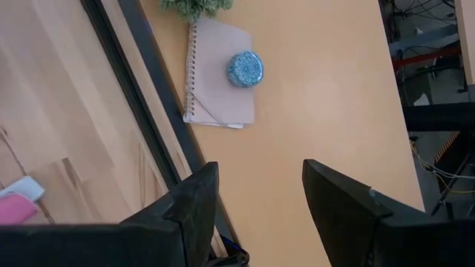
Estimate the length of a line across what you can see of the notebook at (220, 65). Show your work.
Real size ≈ 17.9 cm
Opposite edges: (218, 125), (223, 24)
Apparent size = √((223 − 218)² + (125 − 24)²) = 101 px
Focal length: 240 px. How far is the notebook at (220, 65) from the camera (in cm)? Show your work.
Distance from the camera = focal length × real size / apparent size = 240 × 17.9 / 101 = 42.5 cm
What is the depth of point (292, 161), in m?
0.524
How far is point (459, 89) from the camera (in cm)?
206.3
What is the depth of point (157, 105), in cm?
36.6
